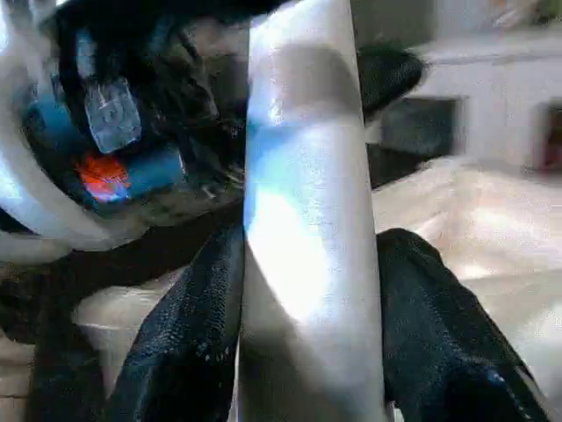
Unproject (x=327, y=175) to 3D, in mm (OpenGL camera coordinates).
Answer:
(12, 9, -90)

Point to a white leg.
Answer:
(302, 221)

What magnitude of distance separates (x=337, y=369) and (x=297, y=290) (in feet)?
0.063

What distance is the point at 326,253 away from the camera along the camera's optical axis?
8.3 centimetres

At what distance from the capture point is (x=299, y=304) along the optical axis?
80 millimetres

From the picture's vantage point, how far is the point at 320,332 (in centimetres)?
7.7

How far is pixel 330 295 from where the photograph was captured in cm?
7.9

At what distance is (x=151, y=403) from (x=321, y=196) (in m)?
0.057

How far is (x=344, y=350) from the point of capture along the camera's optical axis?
7.6 cm

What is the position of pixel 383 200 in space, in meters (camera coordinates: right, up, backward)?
(0.165, 0.018, -0.568)

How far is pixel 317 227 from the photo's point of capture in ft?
0.282

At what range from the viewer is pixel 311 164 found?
91 millimetres

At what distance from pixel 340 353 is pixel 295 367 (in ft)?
0.034

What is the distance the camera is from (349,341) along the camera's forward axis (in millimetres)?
77
